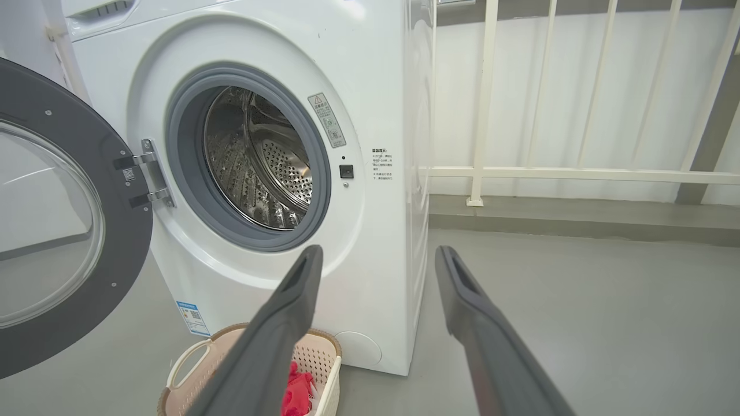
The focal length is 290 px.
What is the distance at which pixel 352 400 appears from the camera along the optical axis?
60.2cm

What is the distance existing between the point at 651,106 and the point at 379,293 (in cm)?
124.1

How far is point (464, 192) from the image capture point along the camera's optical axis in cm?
141.9

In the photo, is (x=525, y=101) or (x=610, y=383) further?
(x=525, y=101)

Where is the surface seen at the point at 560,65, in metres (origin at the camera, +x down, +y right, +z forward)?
(-0.650, 0.755, 1.080)

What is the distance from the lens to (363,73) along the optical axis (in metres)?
0.375

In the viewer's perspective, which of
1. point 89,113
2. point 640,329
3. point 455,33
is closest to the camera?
point 89,113

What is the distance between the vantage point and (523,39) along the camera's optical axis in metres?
1.080

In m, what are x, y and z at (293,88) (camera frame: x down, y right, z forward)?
(-0.216, -0.112, 0.427)

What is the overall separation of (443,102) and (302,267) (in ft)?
4.363

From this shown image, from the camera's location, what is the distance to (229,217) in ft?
2.077

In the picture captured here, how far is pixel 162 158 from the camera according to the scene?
55.7cm

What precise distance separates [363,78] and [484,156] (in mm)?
1079

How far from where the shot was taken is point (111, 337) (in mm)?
828

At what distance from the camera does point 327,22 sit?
362mm

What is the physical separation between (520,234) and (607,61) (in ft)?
2.399

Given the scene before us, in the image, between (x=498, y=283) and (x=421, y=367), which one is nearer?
(x=421, y=367)

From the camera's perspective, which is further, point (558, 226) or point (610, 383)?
point (558, 226)

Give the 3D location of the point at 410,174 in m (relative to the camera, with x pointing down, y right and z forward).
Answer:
(-0.088, 0.066, 0.442)

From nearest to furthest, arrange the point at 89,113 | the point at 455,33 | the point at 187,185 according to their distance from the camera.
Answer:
the point at 89,113, the point at 187,185, the point at 455,33

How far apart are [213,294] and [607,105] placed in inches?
60.18

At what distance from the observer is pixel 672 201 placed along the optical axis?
3.976 feet

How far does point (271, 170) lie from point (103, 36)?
50.7cm
